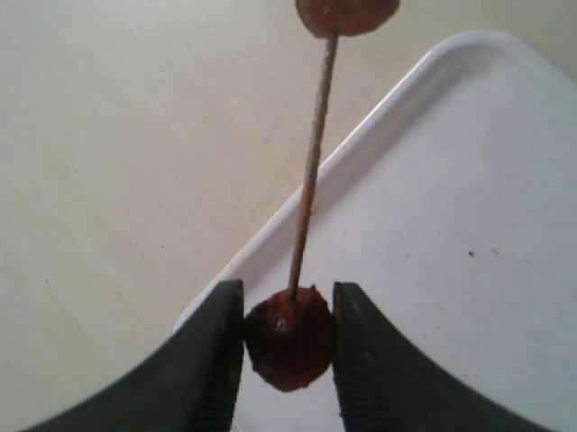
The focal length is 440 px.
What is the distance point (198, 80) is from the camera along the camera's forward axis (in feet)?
0.92

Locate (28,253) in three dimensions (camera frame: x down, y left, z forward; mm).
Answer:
(44, 196, 341)

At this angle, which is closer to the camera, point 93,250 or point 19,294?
point 93,250

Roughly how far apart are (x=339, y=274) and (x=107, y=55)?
21.7 centimetres

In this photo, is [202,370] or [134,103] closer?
[202,370]

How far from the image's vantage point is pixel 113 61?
0.31 meters

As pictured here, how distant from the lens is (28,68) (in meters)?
0.34

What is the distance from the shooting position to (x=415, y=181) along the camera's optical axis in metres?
0.23

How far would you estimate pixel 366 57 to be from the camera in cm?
23.8

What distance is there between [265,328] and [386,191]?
13.9 cm

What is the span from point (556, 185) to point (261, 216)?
0.15 m

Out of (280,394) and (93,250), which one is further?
(93,250)

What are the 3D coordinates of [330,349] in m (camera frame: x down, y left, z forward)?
(0.039, -0.011, 0.114)

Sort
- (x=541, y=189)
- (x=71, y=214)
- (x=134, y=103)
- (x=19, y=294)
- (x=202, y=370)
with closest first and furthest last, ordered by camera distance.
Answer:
(x=202, y=370) < (x=541, y=189) < (x=134, y=103) < (x=71, y=214) < (x=19, y=294)

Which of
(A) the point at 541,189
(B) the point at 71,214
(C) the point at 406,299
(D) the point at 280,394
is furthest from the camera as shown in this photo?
(B) the point at 71,214

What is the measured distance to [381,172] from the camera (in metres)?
0.23

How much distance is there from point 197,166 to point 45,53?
0.520ft

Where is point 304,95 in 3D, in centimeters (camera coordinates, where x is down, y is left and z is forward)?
(-5.7, -1.0, 25.2)

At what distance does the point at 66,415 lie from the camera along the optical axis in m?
0.06

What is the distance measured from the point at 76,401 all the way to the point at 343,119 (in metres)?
0.28

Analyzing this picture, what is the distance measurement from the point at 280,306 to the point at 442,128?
14.7 cm

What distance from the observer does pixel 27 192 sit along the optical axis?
34.0 centimetres

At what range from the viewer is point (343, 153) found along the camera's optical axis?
0.23m
